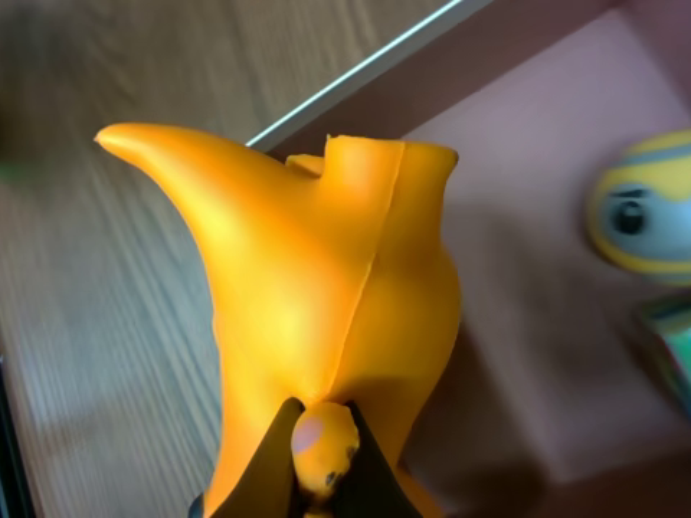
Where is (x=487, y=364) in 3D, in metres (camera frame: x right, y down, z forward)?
(0.070, 0.053, 0.237)

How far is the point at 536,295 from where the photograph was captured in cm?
22.9

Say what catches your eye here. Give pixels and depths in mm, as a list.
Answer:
- yellow rubber toy (334, 289): 89 mm

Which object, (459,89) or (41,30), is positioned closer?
(459,89)

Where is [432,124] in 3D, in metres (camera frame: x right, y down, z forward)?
(0.045, -0.070, 0.245)

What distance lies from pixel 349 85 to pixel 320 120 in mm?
17

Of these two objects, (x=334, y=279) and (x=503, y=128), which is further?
(x=503, y=128)

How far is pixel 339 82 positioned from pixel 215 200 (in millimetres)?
94

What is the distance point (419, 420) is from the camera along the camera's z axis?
0.815ft

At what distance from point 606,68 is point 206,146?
0.20 metres

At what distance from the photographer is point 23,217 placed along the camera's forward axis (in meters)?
0.35

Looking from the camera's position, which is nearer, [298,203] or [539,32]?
[298,203]

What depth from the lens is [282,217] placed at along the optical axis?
9.4cm

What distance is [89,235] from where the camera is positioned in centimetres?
32.9

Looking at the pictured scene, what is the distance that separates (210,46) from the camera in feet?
0.96

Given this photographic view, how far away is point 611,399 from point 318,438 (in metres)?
0.20

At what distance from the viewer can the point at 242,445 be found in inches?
4.04

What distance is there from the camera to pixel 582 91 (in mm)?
222
